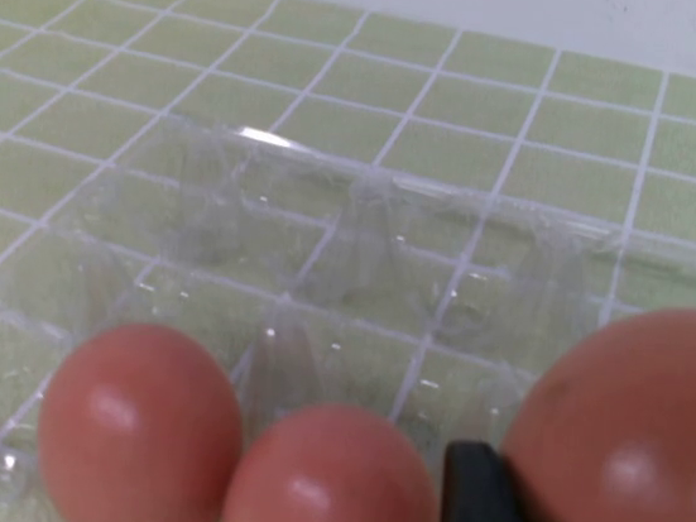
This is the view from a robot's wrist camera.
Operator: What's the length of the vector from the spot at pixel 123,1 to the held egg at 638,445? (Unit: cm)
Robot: 35.4 cm
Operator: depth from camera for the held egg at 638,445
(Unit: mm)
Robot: 91 mm
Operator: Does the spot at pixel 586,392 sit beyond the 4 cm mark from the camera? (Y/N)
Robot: Y
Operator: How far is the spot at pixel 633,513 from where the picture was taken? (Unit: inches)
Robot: 3.5 in
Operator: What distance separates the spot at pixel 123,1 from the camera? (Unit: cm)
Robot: 37.8 cm
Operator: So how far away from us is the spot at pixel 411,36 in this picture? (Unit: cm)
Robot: 38.0 cm
